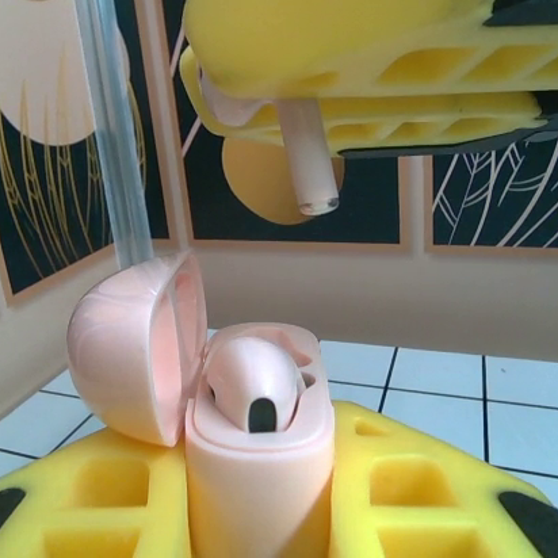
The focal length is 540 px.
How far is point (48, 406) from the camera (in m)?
0.611
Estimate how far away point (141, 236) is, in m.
0.843
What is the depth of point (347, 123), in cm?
9.2
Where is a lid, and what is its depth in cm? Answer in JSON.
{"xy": [137, 337], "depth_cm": 6.6}
